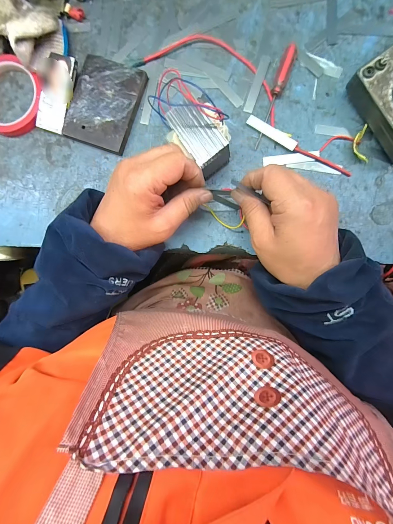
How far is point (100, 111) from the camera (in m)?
0.31
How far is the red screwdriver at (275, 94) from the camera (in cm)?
29.7
